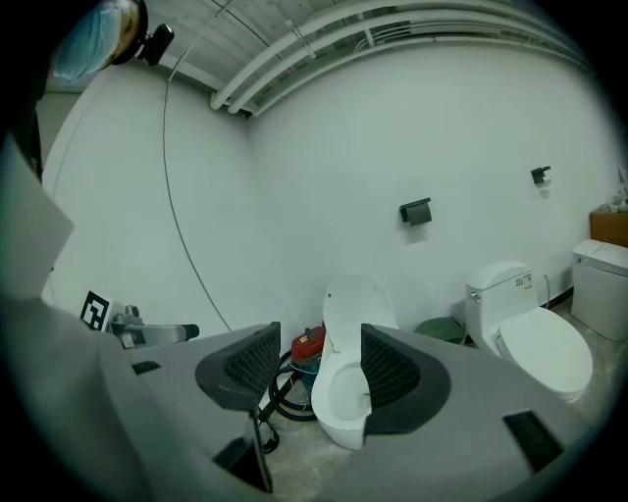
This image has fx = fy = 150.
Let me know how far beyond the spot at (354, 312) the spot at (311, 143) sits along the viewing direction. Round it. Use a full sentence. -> The range offset of the spot at (311, 143) beyond the spot at (354, 312) is 0.33m.
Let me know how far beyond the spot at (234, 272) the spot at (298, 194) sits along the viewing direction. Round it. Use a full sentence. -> The range offset of the spot at (298, 194) beyond the spot at (234, 272) is 0.23m.
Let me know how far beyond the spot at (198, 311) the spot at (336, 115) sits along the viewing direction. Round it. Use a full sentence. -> The range offset of the spot at (336, 115) beyond the spot at (198, 311) is 0.27m.
